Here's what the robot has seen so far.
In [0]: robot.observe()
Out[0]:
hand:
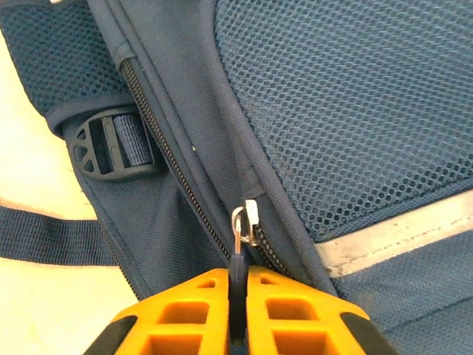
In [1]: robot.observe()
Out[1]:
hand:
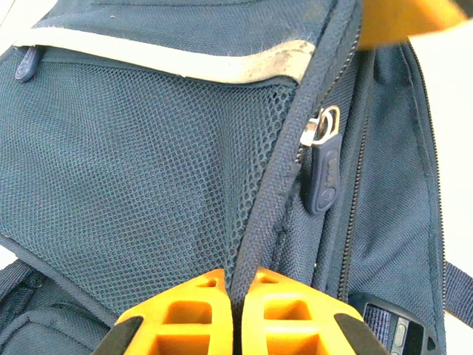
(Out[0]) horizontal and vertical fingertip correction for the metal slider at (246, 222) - right: 0.00 meters, up: 0.02 meters
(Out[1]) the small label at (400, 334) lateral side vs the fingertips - right
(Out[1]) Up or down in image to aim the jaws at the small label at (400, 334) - down
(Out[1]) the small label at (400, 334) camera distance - 0.13 meters
